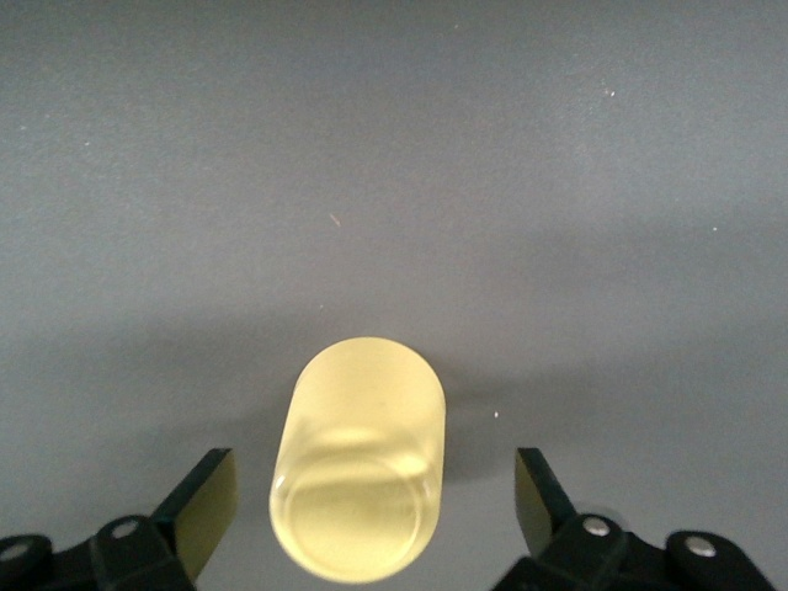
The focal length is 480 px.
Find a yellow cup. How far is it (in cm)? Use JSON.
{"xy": [353, 504], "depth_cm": 15.4}
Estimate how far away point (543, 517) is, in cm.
11.9
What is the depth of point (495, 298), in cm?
22.9
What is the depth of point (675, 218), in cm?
22.4
